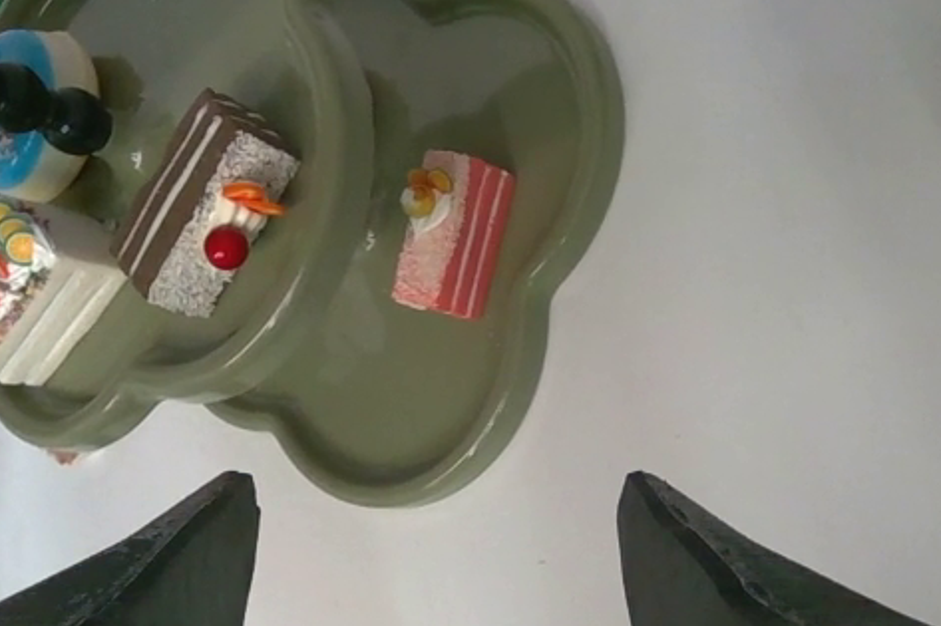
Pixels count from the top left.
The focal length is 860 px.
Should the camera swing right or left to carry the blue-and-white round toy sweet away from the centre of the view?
right
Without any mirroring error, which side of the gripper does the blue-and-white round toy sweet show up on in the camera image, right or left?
left
